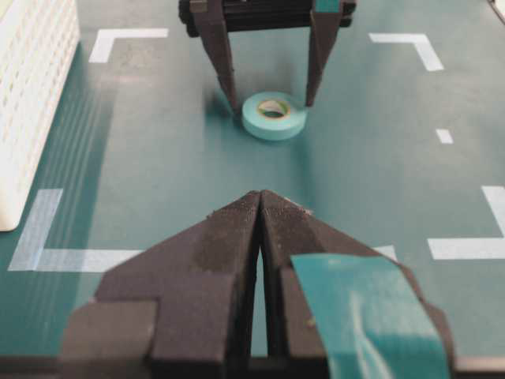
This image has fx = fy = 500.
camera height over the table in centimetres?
It's 27.2 cm up.

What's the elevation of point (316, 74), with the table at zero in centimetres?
Its height is 5.7 cm.

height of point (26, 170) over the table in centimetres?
It's 1.7 cm up.

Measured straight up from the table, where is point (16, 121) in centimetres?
Its height is 5.5 cm.

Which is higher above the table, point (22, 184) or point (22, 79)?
Point (22, 79) is higher.

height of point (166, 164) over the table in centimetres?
It's 0.0 cm up.

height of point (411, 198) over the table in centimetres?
It's 0.0 cm up.

